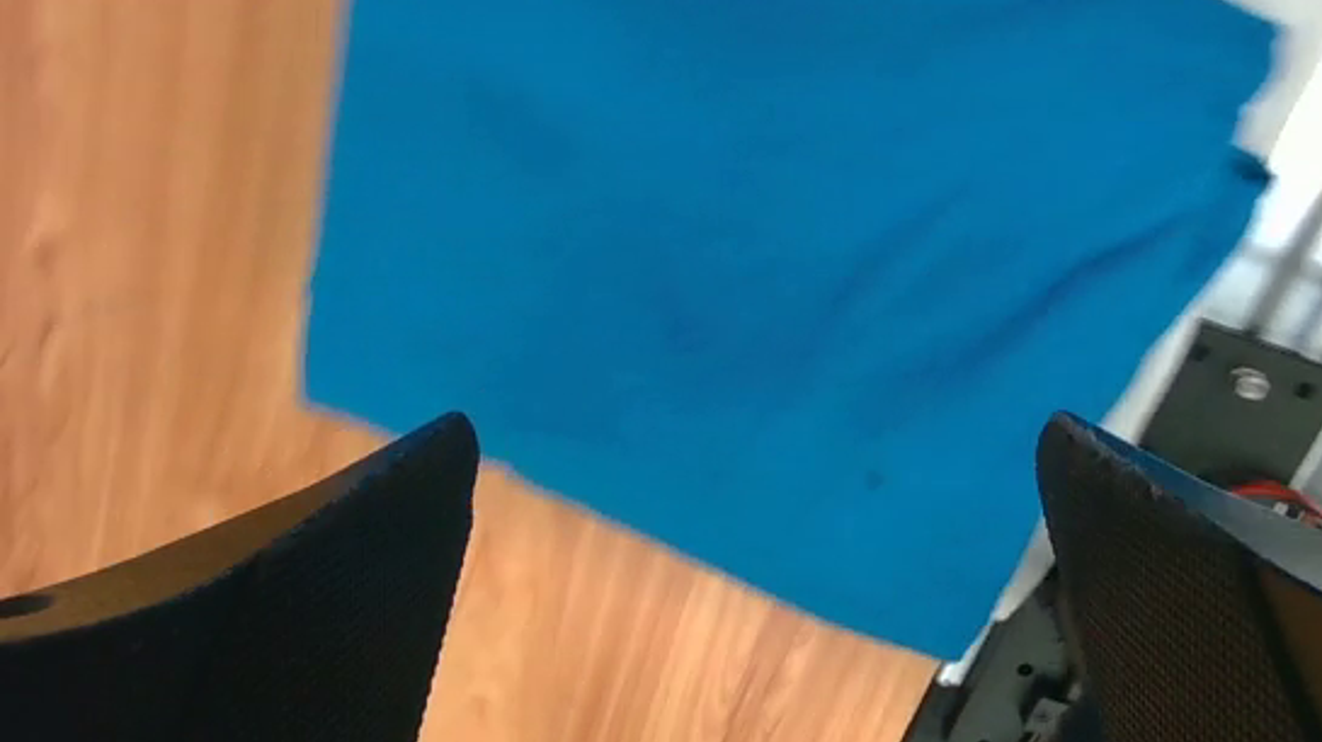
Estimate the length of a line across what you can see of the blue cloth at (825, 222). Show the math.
Real size ≈ 24.8 cm
Endpoints: (353, 20), (1138, 356)
Size in pixels = sqrt((1138 - 353)^2 + (356 - 20)^2) = 854 px
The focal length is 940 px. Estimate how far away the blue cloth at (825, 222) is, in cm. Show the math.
Distance from the camera = focal length * real size / size in pixels = 940 * 24.8 / 854 = 27.3 cm
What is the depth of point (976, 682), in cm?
36.9
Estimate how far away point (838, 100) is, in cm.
26.3
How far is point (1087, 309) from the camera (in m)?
0.276
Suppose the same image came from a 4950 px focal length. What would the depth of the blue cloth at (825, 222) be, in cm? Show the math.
Distance from the camera = focal length * real size / size in pixels = 4950 * 24.8 / 854 = 143.7 cm
